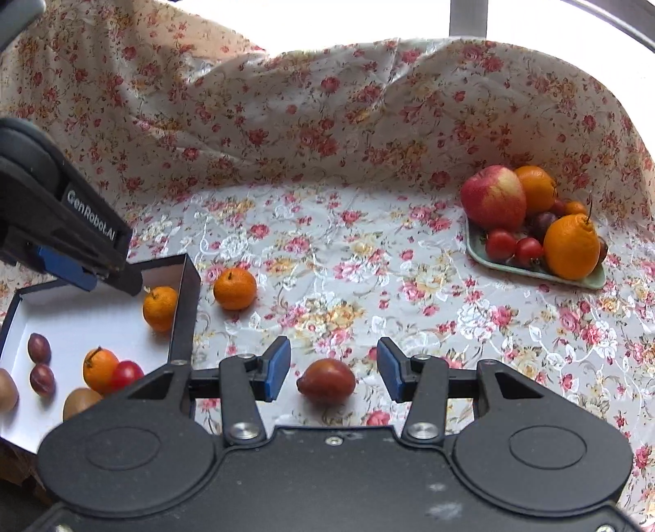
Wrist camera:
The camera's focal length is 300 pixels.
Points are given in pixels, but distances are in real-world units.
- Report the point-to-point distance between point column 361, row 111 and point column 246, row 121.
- 6.5 in
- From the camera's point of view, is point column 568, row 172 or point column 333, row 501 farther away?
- Point column 568, row 172
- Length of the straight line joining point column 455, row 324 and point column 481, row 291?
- 1.9 in
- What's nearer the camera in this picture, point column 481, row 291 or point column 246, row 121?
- Point column 481, row 291
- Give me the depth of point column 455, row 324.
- 10.0 in
